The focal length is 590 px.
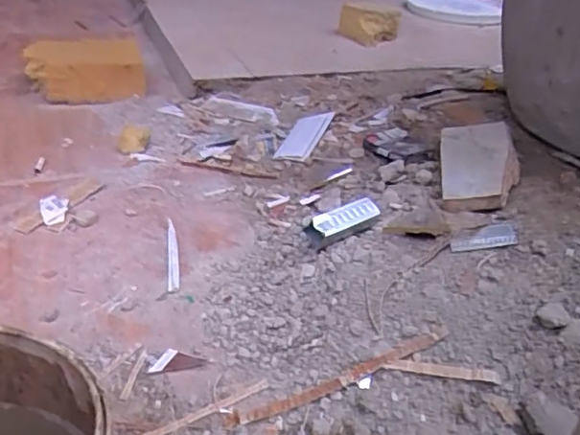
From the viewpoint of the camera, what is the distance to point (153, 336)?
58.6 centimetres

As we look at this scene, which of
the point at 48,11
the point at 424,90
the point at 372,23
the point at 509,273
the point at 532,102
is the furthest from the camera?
the point at 48,11

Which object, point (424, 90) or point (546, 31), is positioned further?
point (424, 90)

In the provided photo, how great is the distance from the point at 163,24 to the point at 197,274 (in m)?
0.834

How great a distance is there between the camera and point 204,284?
65.9cm

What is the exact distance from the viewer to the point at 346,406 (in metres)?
0.519

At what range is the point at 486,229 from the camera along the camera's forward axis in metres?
0.655

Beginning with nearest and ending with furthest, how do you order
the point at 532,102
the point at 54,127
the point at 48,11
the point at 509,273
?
the point at 509,273 < the point at 532,102 < the point at 54,127 < the point at 48,11

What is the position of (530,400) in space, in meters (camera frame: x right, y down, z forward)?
(0.206, 0.157, 0.506)

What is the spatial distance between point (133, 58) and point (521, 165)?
0.671 meters

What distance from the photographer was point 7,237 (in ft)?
2.313

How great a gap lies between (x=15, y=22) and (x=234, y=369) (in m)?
1.219

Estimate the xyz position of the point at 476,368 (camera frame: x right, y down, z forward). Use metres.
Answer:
(0.169, 0.137, 0.534)

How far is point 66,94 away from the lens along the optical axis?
1.018 metres

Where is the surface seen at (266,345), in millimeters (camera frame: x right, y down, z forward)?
(-23, 127, 580)

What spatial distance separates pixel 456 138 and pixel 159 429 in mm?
595

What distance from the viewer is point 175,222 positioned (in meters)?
0.753

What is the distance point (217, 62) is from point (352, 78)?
0.259m

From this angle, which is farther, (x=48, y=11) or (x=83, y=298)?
(x=48, y=11)

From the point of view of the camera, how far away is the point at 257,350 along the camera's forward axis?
57.7cm

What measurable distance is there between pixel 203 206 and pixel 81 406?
0.467 m

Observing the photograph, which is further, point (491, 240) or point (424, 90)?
point (424, 90)

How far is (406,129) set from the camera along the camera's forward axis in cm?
90.6
